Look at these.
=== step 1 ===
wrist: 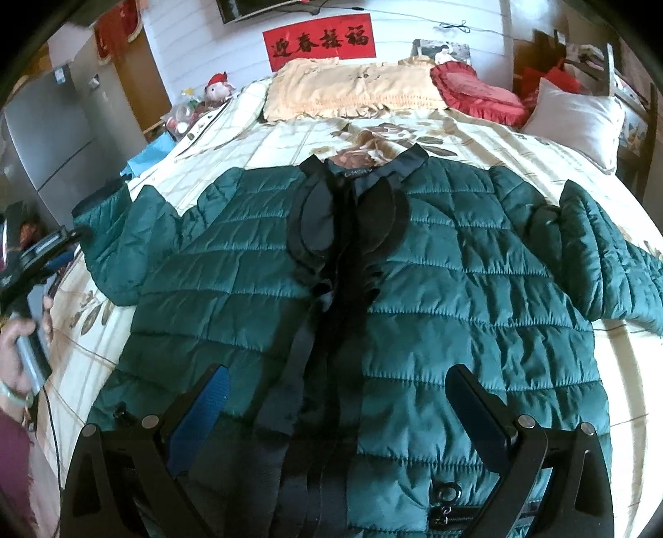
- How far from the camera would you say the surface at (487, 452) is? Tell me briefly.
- Around 6.2 cm.
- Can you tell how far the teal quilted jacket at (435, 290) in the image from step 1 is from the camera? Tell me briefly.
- Roughly 17.8 cm from the viewpoint.
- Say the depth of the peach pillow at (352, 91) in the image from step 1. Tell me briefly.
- Close to 67.8 cm.
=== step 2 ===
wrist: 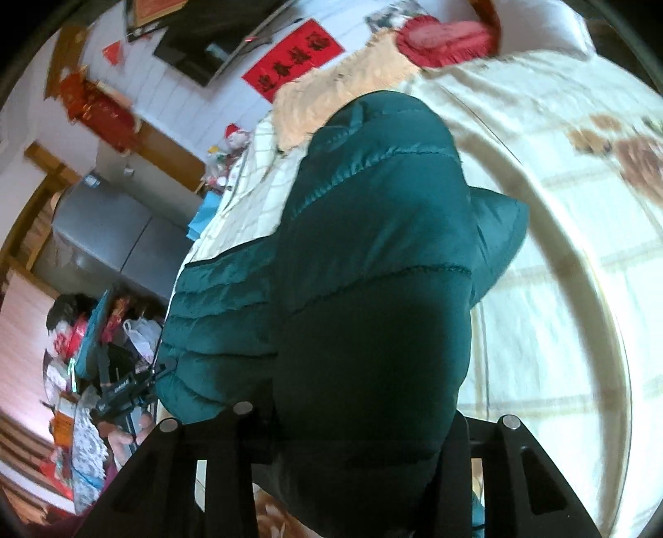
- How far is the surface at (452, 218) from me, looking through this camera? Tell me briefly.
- It's roughly 8.8 cm from the lens.
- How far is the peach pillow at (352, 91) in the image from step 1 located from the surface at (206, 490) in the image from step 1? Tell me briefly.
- It comes to 101.0 cm.
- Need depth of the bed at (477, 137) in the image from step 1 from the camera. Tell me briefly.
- Its depth is about 38.2 cm.
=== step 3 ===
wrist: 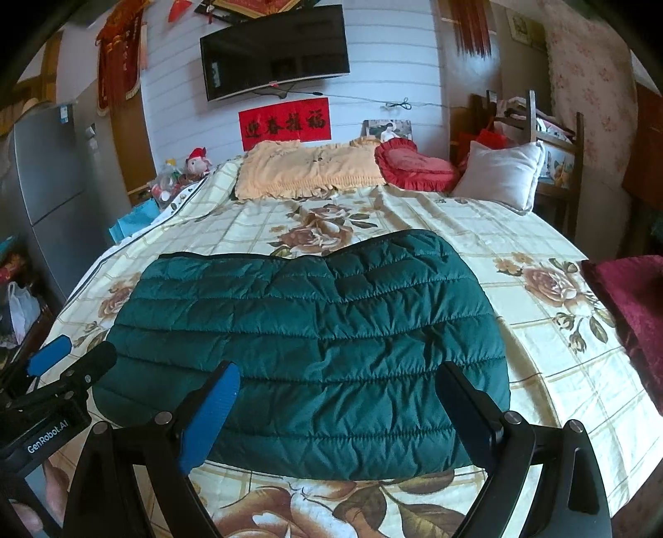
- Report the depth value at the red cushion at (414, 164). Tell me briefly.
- I'd estimate 94.8 cm.
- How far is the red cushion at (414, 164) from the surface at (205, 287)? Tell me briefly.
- Somewhere around 100.3 cm.
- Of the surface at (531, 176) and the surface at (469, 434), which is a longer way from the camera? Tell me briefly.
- The surface at (531, 176), I'd say.
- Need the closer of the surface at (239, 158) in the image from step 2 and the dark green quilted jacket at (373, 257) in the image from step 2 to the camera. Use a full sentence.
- The dark green quilted jacket at (373, 257) in the image from step 2 is the nearer one.
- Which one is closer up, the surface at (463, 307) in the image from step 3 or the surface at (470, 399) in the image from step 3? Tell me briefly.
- The surface at (470, 399) in the image from step 3.
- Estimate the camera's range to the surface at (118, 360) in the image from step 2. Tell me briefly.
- Roughly 30.2 cm.
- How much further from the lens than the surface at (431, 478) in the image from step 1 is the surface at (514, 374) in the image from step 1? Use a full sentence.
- The surface at (514, 374) in the image from step 1 sits 3.0 cm further back.
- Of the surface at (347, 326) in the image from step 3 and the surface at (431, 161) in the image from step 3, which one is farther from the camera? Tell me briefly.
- That's the surface at (431, 161) in the image from step 3.
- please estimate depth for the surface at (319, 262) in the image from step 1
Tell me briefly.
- About 20.7 cm.
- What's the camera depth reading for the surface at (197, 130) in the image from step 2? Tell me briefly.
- 116.9 cm from the camera.
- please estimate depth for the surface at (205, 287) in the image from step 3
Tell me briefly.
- Around 26.3 cm.
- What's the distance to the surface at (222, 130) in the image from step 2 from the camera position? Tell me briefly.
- Approximately 118.2 cm.
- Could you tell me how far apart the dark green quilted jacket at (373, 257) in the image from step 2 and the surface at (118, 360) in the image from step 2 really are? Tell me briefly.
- About 44.5 cm.
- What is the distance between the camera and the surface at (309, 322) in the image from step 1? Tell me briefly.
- I'd say 17.0 cm.
